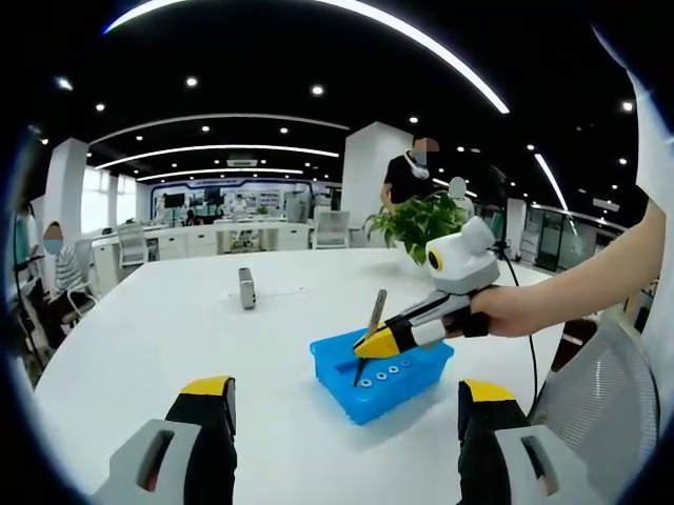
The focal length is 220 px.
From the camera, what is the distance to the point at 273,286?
0.616 meters

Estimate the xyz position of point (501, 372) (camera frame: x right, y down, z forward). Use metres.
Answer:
(0.256, 0.167, 0.283)

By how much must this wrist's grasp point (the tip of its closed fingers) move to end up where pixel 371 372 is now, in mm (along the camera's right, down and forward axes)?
(28, 85, 183)

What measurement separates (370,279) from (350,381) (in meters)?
0.501

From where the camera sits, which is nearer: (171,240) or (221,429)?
(221,429)

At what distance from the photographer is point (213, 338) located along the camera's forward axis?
336 millimetres

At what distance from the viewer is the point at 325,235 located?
2958 mm

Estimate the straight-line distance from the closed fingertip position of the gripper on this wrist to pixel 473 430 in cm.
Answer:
7.1

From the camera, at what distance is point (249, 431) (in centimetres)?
17.8

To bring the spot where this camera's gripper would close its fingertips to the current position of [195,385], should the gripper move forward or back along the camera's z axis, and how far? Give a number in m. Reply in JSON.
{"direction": "back", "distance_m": 0.041}

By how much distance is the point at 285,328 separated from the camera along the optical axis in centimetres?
40.5

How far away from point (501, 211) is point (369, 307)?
1.850 metres

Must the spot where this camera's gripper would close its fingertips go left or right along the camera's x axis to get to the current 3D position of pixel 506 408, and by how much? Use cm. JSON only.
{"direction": "right", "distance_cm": 5.9}

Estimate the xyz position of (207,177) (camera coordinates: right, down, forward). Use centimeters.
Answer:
(-356.5, -243.0, 438.7)

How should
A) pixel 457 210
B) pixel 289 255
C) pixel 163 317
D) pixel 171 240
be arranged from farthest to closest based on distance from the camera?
pixel 171 240, pixel 289 255, pixel 457 210, pixel 163 317

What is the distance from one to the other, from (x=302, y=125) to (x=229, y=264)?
13.009ft

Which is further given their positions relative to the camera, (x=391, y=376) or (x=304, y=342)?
(x=304, y=342)

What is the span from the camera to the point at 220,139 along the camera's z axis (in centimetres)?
348.7

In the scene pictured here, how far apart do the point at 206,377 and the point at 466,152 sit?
473.6 cm

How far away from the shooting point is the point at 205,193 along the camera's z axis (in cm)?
417.5

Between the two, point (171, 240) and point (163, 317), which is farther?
point (171, 240)

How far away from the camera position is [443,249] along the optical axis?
219 millimetres

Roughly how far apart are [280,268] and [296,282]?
6.71 inches

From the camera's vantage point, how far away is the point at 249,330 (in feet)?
1.249

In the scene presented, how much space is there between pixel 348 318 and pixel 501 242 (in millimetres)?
1853

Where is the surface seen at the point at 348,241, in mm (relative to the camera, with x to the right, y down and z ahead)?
(-23, -447, 3067)

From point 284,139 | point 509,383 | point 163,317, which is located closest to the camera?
point 509,383
